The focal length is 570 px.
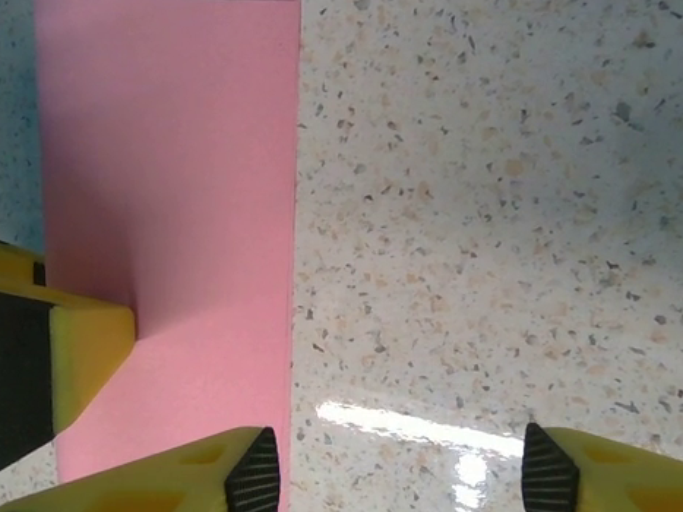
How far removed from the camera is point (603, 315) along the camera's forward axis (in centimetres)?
13.0

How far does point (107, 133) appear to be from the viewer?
0.195 m

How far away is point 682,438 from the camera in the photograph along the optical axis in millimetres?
125

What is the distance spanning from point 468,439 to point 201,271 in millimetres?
97

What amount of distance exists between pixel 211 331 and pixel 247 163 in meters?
0.056

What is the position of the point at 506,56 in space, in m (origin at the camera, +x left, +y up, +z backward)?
(-0.039, 0.047, -0.132)

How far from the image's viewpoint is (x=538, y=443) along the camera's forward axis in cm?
8.3

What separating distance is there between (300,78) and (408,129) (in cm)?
3.6

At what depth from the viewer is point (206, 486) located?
72mm

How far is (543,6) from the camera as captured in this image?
126 millimetres

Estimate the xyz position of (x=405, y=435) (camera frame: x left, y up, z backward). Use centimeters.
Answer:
(-1.8, -5.1, -16.2)

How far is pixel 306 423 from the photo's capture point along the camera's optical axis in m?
0.179

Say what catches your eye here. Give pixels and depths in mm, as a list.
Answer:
- paper (171, 163): 187 mm

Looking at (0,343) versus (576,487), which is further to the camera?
(0,343)

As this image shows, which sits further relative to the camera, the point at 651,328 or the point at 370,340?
the point at 370,340

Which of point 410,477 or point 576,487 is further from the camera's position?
point 410,477

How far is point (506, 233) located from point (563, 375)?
1.47 inches

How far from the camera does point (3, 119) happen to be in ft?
0.761
